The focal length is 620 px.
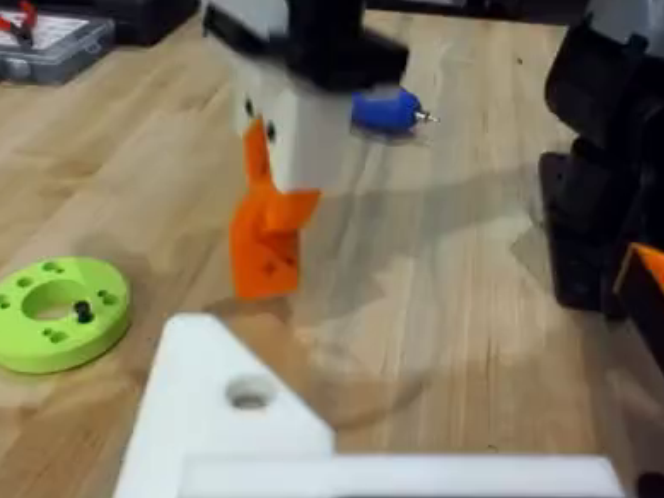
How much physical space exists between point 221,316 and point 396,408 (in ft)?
0.42

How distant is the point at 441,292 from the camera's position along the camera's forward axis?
0.43 meters

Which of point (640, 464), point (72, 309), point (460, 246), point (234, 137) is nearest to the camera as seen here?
point (640, 464)

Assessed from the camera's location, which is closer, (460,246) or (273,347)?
(273,347)

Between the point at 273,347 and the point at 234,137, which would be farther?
the point at 234,137

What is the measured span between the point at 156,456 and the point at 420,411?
0.834 feet

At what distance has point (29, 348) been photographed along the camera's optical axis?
1.162 feet

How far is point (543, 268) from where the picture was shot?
0.45 m

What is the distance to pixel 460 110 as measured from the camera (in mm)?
650

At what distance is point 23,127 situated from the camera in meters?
0.60

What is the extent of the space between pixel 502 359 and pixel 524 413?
0.133 feet

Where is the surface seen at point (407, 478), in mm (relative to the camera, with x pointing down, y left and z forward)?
(38, -12, 103)

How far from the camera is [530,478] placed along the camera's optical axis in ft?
0.34

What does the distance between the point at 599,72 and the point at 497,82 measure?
33.6cm

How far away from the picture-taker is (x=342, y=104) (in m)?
0.30

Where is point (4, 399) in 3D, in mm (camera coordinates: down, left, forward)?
(84, 182, 347)

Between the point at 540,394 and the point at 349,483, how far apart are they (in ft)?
0.94

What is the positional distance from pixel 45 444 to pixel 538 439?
261 mm

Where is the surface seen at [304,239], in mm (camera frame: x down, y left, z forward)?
(-7, 21, 469)

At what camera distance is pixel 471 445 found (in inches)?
13.07

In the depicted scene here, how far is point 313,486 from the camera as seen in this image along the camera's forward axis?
103 mm

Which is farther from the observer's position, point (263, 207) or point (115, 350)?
point (115, 350)

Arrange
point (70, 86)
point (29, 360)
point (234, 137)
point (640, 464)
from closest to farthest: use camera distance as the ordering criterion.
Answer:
point (640, 464) < point (29, 360) < point (234, 137) < point (70, 86)
